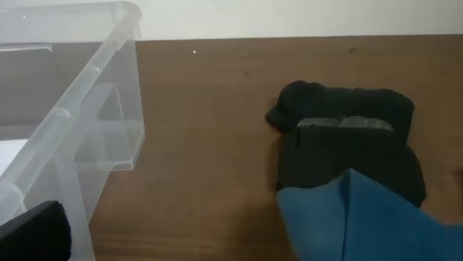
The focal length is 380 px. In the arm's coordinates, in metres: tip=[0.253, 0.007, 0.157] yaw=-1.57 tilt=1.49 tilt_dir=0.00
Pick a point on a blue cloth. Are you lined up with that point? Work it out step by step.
Blue cloth: at (372, 247)
Spot straight below the gripper: below the picture
Offset right in the picture ≈ 0.060 m
Offset up in the picture ≈ 0.067 m
Picture right, in the arm's axes = (cos(yaw), sin(yaw)) = (cos(-1.57), sin(-1.57)) = (0.001, -1.000)
Picture up, in the arm's axes = (-sin(yaw), cos(yaw)) = (1.000, 0.001)
Move = offset right × picture right + offset up × picture up = 0.060 × (0.001, -1.000) + 0.067 × (1.000, 0.001) = (0.067, -0.060) m
Target = tip + move = (0.253, 0.007) + (0.067, -0.060) = (0.320, -0.053) m
Length of the move = √(0.067² + (-0.060)²) = 0.090 m
Lined up (within 0.02 m)? 0.090 ≥ 0.02, so no
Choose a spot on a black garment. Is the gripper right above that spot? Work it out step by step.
Black garment: at (309, 100)
Spot straight below the gripper: below the picture
Offset right in the picture ≈ 0.054 m
Offset up in the picture ≈ 0.276 m
Picture right, in the arm's axes = (cos(yaw), sin(yaw)) = (cos(-1.57), sin(-1.57)) = (0.001, -1.000)
Picture up, in the arm's axes = (-sin(yaw), cos(yaw)) = (1.000, 0.001)
Move = offset right × picture right + offset up × picture up = 0.054 × (0.001, -1.000) + 0.276 × (1.000, 0.001) = (0.276, -0.054) m
Target = tip + move = (0.253, 0.007) + (0.276, -0.054) = (0.529, -0.047) m
Length of the move = √(0.276² + (-0.054)²) = 0.281 m
Lined up (within 0.02 m)? 0.281 ≥ 0.02, so no
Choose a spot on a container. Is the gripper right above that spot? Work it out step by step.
Container: at (11, 112)
Spot straight below the gripper: below the picture
Offset right in the picture ≈ -0.283 m
Offset up in the picture ≈ 0.294 m
Picture right, in the arm's axes = (cos(yaw), sin(yaw)) = (cos(-1.57), sin(-1.57)) = (0.001, -1.000)
Picture up, in the arm's axes = (-sin(yaw), cos(yaw)) = (1.000, 0.001)
Move = offset right × picture right + offset up × picture up = -0.283 × (0.001, -1.000) + 0.294 × (1.000, 0.001) = (0.294, 0.283) m
Target = tip + move = (0.253, 0.007) + (0.294, 0.283) = (0.547, 0.290) m
Length of the move = √(0.294² + 0.283²) = 0.408 m
Lined up (within 0.02 m)? 0.408 ≥ 0.02, so no
